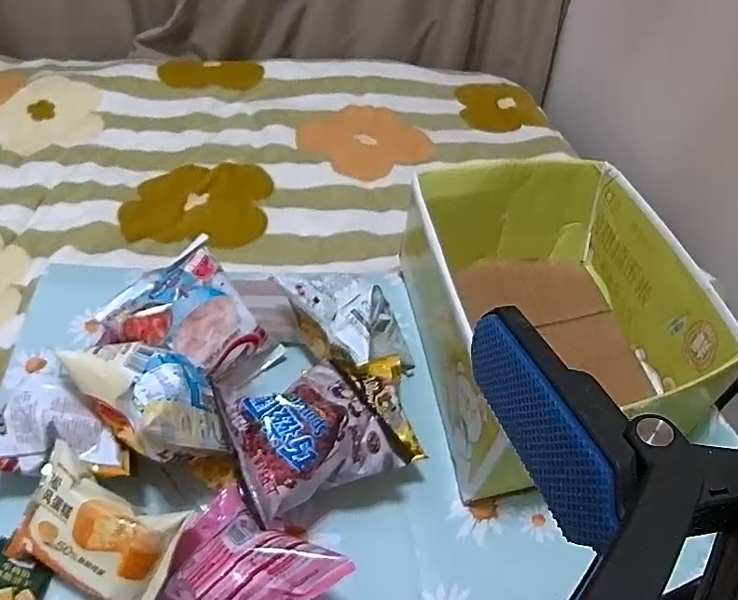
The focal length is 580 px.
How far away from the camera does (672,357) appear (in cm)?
54.0

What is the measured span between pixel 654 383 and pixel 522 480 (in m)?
0.220

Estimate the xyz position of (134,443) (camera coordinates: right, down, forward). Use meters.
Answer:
(-0.161, 0.111, 0.386)

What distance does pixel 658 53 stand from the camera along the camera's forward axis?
1138 mm

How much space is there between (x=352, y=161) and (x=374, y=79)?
370 millimetres

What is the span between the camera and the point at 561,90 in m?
1.579

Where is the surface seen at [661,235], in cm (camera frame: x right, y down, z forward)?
(31.1, -4.6, 54.8)

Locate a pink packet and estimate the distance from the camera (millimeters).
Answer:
(249, 574), 326 millimeters

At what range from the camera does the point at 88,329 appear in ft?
1.696

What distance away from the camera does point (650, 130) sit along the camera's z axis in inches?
48.04

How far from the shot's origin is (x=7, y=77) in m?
1.165

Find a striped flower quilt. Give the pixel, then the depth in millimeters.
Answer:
(82, 172), 975 millimeters

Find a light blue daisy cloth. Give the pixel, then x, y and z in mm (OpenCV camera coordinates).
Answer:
[428, 582], at (57, 222, 410)

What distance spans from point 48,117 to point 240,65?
503mm

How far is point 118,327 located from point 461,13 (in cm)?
147.7

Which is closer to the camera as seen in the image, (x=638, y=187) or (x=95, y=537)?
(x=95, y=537)

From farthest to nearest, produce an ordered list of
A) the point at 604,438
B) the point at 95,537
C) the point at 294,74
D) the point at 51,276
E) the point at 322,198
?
the point at 294,74, the point at 322,198, the point at 51,276, the point at 95,537, the point at 604,438

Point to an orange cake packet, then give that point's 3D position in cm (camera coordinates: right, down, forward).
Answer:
(95,544), at (-16.4, 17.4, 32.8)

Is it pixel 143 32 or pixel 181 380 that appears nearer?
pixel 181 380

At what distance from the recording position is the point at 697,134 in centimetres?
106.7

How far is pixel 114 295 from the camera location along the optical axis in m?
0.561

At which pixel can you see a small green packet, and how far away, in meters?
[1, 595], 0.312 meters
